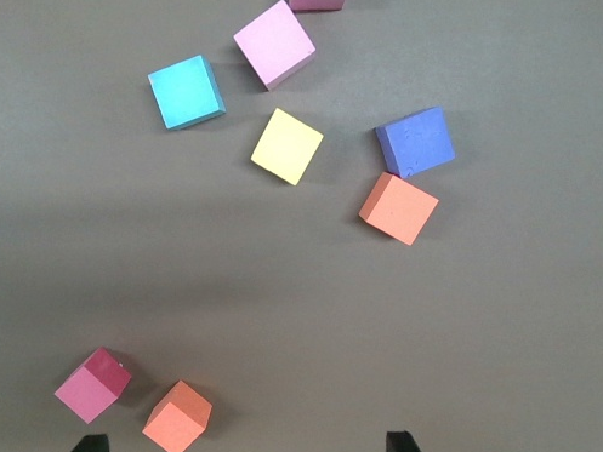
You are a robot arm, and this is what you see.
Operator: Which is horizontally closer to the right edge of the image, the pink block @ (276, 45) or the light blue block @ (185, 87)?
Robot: the pink block
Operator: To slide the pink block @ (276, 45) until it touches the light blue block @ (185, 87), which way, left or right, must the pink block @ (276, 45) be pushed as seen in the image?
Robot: left
